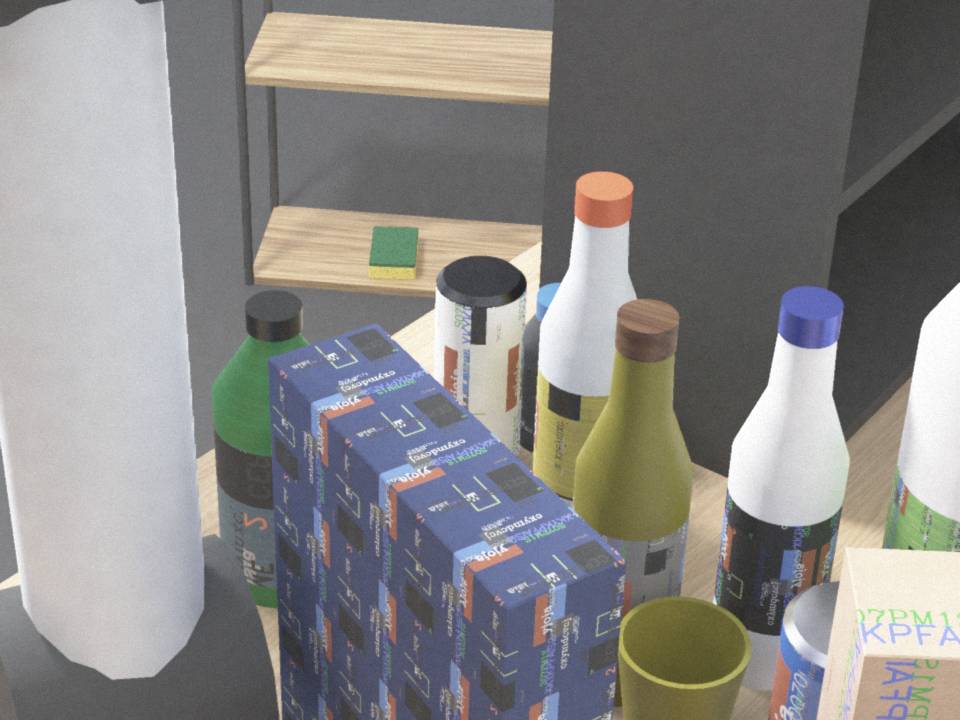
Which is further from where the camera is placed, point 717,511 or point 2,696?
point 717,511

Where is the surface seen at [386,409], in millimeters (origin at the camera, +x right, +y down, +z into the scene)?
(-40, 21, 872)

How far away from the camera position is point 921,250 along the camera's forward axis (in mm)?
1459

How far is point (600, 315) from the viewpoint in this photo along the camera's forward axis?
1110mm

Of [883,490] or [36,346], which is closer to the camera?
[36,346]

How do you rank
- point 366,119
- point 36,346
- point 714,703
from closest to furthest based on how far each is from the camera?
1. point 36,346
2. point 714,703
3. point 366,119

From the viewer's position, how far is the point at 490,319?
3.864ft

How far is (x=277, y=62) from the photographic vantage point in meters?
2.438

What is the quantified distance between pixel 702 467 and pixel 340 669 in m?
0.393

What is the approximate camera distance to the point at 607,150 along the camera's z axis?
119.7cm

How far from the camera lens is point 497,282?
1186 millimetres

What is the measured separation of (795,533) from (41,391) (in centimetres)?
41.6

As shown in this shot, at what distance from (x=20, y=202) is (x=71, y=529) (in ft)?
0.504

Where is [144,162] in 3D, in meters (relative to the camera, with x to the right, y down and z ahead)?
(-0.125, -0.074, 0.766)

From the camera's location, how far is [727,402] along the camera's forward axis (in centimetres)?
123.1

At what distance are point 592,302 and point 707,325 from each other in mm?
128

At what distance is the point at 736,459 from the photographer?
1047 millimetres
